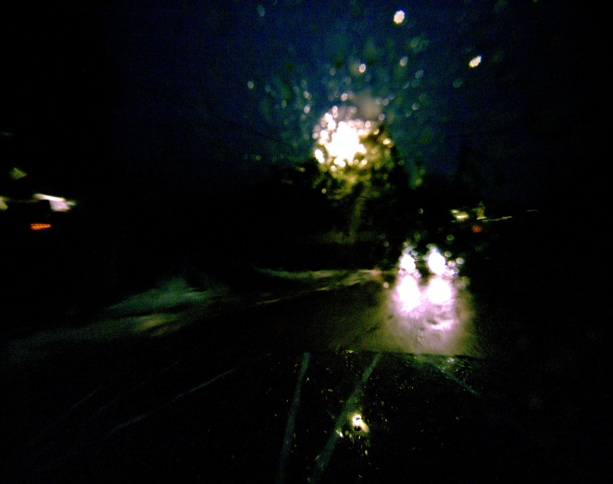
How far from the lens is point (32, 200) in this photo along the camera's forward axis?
7289 millimetres

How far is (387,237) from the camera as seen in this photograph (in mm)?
14997

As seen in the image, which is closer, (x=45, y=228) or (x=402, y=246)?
(x=45, y=228)

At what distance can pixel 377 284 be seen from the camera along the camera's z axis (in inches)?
334

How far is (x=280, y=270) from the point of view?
12.9 meters

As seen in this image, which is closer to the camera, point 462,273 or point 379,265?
point 462,273

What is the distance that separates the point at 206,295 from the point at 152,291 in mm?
1970

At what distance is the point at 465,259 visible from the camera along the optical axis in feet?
55.0

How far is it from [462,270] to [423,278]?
4.08 m

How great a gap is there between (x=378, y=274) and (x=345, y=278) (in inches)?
60.7

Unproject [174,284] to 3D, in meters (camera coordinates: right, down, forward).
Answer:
(-5.76, 1.72, 9.29)

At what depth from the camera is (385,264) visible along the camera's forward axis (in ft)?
48.1

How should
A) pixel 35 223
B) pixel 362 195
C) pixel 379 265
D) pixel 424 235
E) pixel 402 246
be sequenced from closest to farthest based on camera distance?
pixel 35 223 → pixel 362 195 → pixel 379 265 → pixel 402 246 → pixel 424 235

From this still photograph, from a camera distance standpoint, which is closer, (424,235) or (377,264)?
(377,264)

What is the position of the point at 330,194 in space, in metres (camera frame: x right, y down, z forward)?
(1.62, -3.53, 15.12)

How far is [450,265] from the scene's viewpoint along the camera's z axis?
1046 cm

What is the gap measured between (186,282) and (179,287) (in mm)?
2153

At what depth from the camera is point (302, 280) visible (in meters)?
9.65

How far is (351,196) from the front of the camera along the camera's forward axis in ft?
36.5

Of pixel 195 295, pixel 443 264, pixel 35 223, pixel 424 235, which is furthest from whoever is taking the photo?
pixel 424 235

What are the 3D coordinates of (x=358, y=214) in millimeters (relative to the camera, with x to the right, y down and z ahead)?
(3028, -1746, 12737)

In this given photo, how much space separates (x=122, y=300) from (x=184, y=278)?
19.0ft

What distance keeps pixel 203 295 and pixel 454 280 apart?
1003 centimetres
